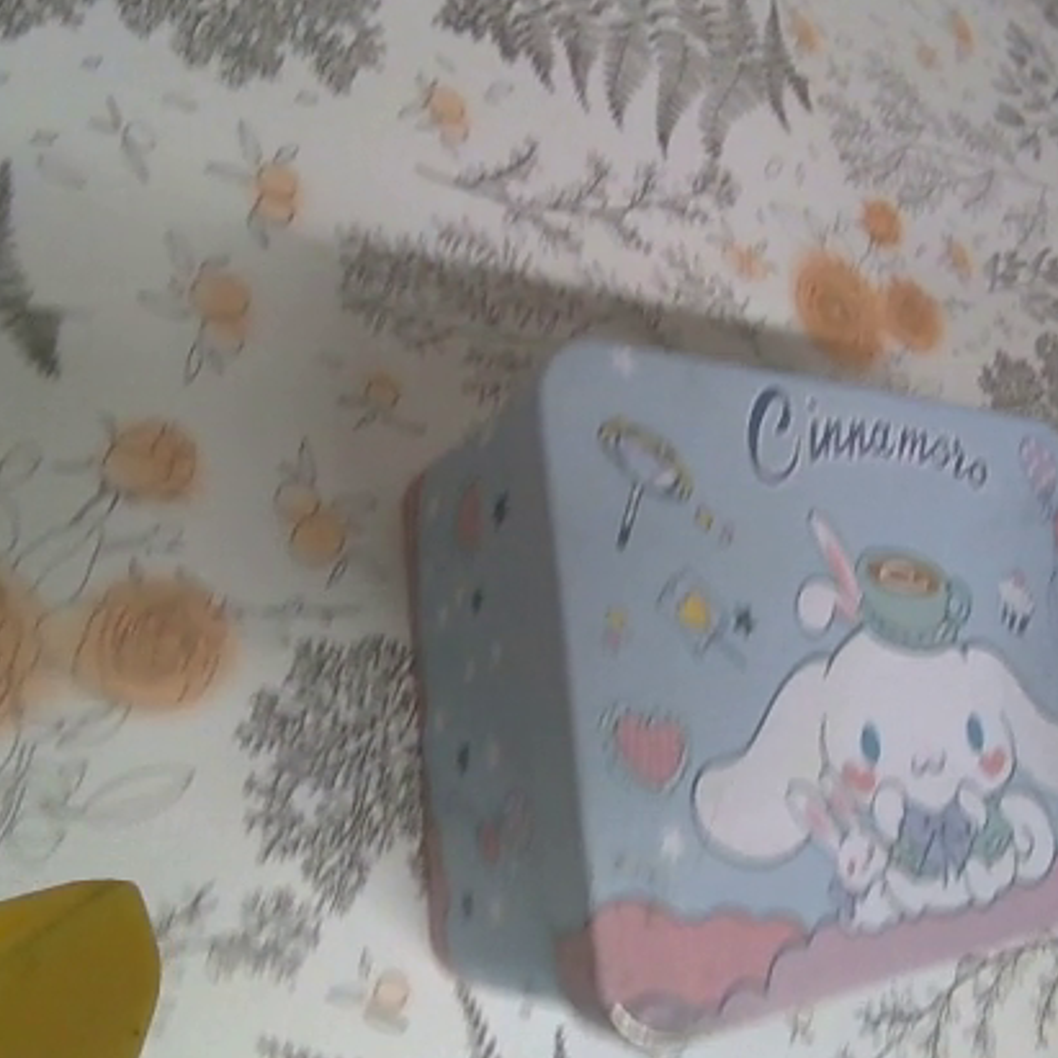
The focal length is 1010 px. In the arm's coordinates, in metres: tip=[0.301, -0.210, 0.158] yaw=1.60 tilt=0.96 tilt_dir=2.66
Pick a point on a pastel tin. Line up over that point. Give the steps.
Pastel tin: at (781, 729)
Spot straight below the gripper: (252, 916)
Offset right in the image: about 0.078 m
Offset up in the image: about 0.035 m
Image right, in the arm's axes = (cos(yaw), sin(yaw)) = (cos(1.60), sin(1.60)) = (-0.029, 1.000)
Image up, in the arm's axes = (-sin(yaw), cos(yaw)) = (-1.000, -0.029)
Move = offset right * image right + offset up * image up = 0.078 * (-0.029, 1.000) + 0.035 * (-1.000, -0.029) = (-0.037, 0.077) m
New position = tip + move = (0.301, -0.210) + (-0.037, 0.077) = (0.264, -0.133) m
Length of the move = sqrt((-0.037)^2 + 0.077^2) = 0.085 m
Lined up before the move (within 0.02 m)? 0.085 >= 0.02, so no
